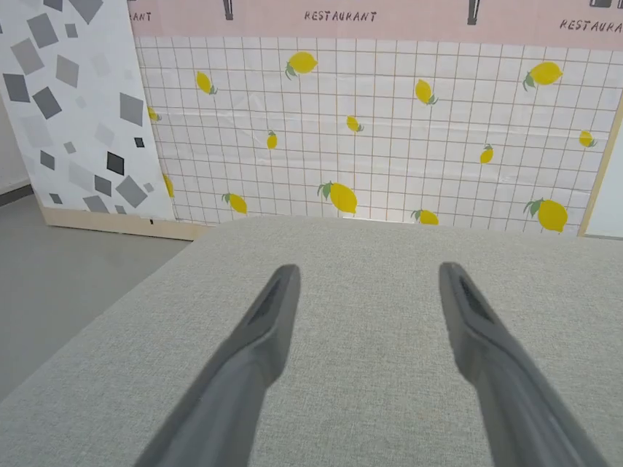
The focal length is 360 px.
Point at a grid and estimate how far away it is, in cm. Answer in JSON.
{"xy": [409, 168], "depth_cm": 100.0}
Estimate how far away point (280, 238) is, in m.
0.50
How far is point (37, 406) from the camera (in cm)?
25.9
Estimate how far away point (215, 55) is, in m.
0.93
